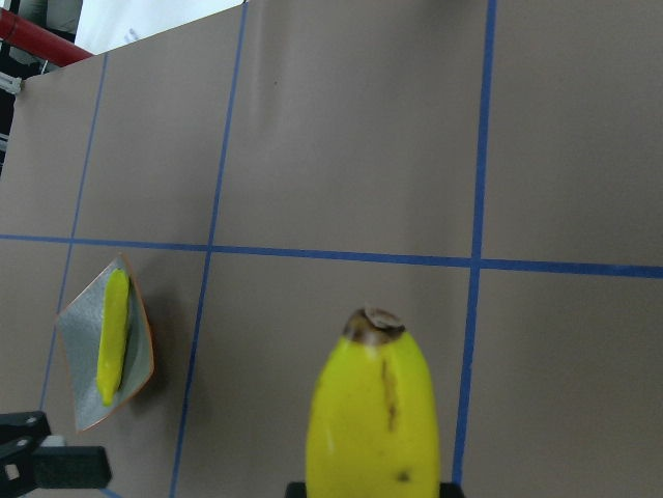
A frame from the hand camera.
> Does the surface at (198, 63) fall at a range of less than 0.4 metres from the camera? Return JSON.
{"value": false}
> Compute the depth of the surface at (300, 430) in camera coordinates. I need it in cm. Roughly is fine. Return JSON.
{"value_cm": 57}
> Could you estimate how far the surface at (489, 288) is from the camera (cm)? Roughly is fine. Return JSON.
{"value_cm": 48}
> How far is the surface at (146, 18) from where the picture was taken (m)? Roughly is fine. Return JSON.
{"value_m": 1.13}
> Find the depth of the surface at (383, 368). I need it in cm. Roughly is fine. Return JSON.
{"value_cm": 13}
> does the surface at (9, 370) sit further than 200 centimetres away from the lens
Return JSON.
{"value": false}
